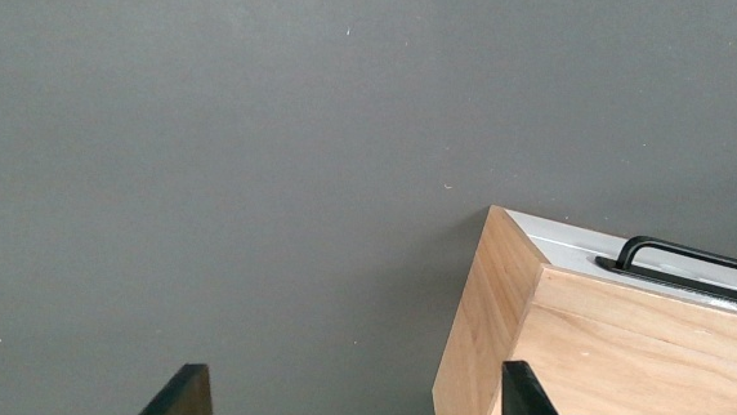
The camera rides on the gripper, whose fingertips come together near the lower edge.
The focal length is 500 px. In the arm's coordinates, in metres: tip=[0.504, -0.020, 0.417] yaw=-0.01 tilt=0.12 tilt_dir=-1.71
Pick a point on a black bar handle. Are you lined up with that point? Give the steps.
Black bar handle: at (647, 272)
Where the gripper would land: (385, 185)
Error right in the image ≈ 0.231 m
Error up in the image ≈ -0.055 m
Image right, in the arm's axes = (cos(yaw), sin(yaw)) = (cos(-0.01), sin(-0.01)) = (1.000, -0.010)
Image up, in the arm's axes = (-sin(yaw), cos(yaw)) = (0.010, 1.000)
Move = error right × image right + error up × image up = 0.231 × (1.000, -0.010) + (-0.055) × (0.010, 1.000) = (0.230, -0.057) m
Goal = tip + move = (0.504, -0.020) + (0.230, -0.057) = (0.734, -0.077) m
Length of the move = √(0.230² + (-0.057)²) = 0.237 m
Lined up (within 0.02 m)? 0.237 ≥ 0.02, so no
